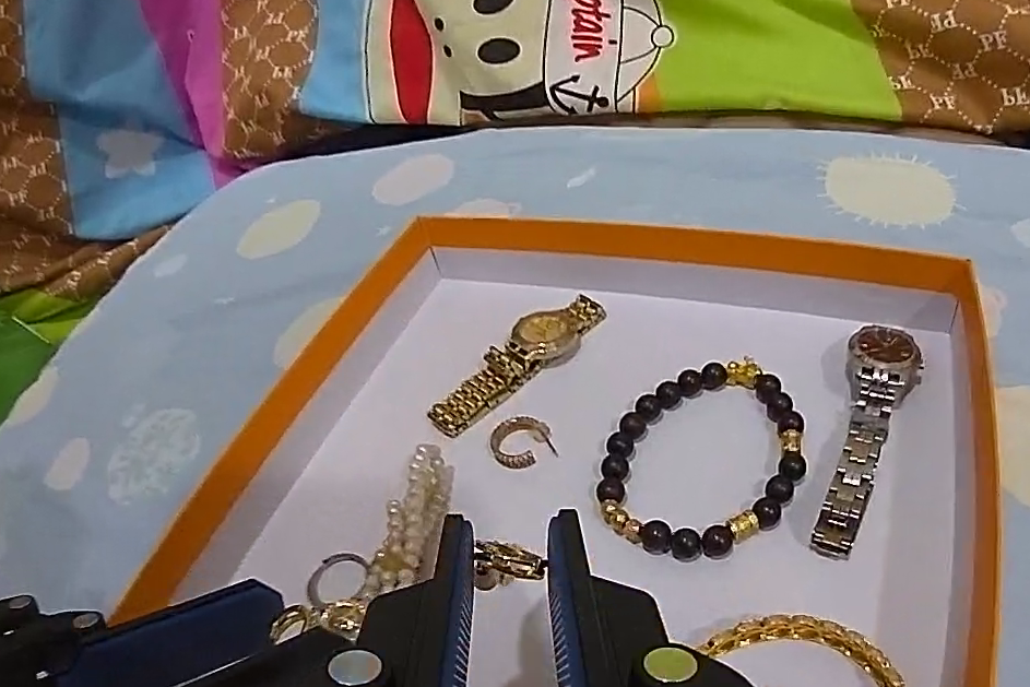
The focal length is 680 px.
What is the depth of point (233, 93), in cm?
50.9
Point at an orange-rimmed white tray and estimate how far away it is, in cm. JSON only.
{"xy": [310, 472], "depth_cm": 22.0}
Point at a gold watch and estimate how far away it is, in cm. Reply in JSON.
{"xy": [541, 339], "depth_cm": 22.9}
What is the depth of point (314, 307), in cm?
29.1
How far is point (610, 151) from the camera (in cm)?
32.5
